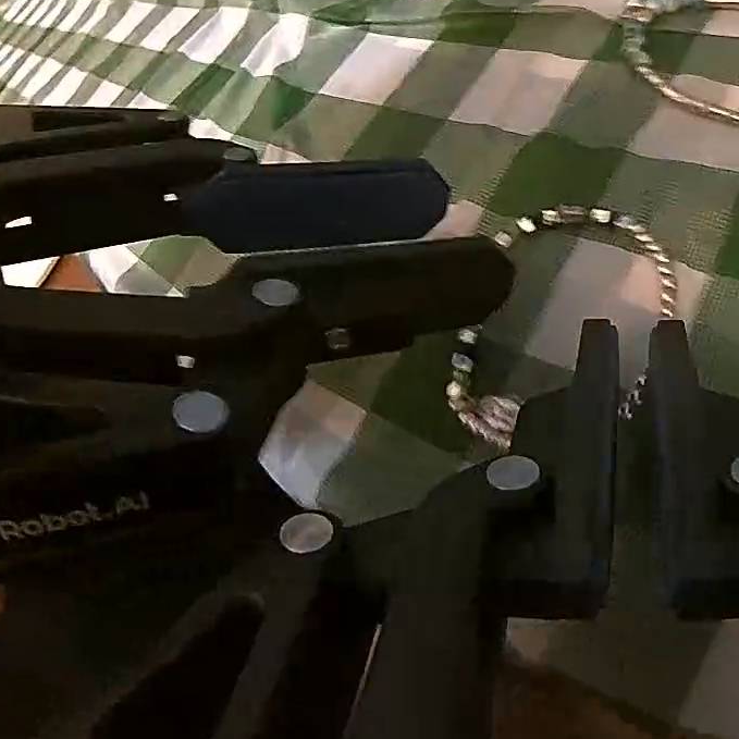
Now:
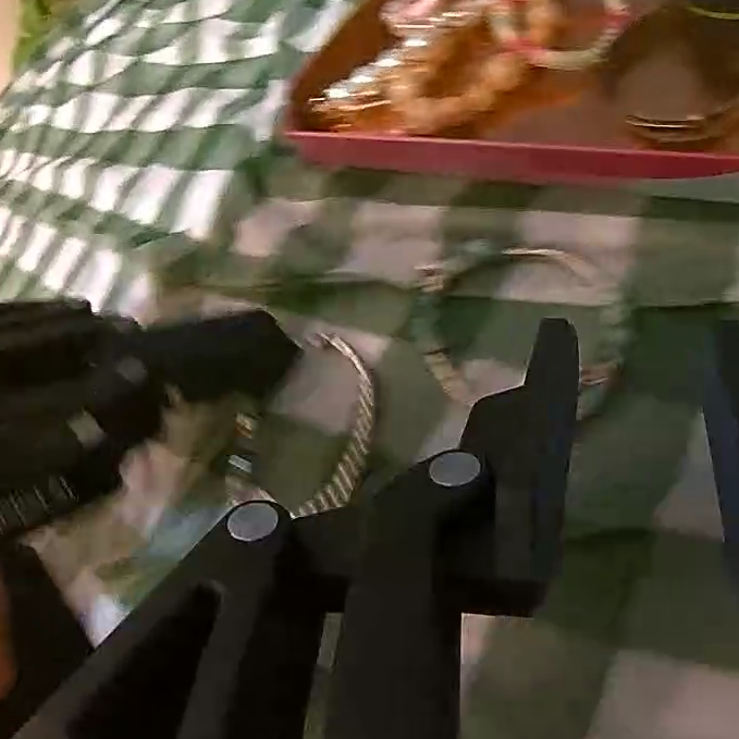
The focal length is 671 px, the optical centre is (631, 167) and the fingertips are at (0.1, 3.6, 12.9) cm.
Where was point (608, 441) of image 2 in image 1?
out of view
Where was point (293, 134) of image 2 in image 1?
out of view
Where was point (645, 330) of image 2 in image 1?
out of view
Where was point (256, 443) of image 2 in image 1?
[435, 144]
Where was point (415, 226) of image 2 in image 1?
out of view
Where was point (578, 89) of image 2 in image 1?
out of view
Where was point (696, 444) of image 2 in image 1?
out of view
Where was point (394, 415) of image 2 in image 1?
[600, 114]
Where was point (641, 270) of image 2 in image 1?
out of view
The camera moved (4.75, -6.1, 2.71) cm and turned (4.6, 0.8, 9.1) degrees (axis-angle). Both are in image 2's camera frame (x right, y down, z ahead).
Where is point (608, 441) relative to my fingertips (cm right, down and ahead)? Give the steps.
In image 1: out of view, so can't triangulate
Estimated depth ≈ 13.6 cm
Right of the camera ≈ -0.5 cm
Down from the camera ≈ 5.9 cm
From the fingertips = (right, down, depth) - fingertips = (-0.5, 5.9, 13.6) - (0.1, 3.6, 12.9) = (-0.6, 2.3, 0.7) cm
If I closed now, would that point be between the fingertips? no
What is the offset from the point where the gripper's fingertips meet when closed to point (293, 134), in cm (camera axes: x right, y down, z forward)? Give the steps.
In image 1: out of view, so can't triangulate
Estimated depth ≈ 22.5 cm
Right of the camera ≈ -12.5 cm
Down from the camera ≈ -1.2 cm
From the fingertips = (right, down, depth) - fingertips = (-12.5, -1.2, 22.5) - (0.1, 3.6, 12.9) = (-12.6, -4.8, 9.6) cm
If I closed now, would that point be between the fingertips? no
